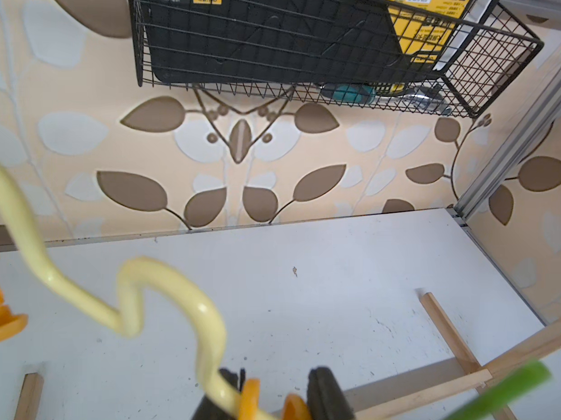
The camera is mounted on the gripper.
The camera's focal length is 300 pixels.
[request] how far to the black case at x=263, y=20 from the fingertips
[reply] Distance is 214 mm.
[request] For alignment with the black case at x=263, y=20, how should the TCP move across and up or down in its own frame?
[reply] You'd move 7 mm to the left and 104 mm up.
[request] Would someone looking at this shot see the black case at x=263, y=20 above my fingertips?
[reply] Yes.
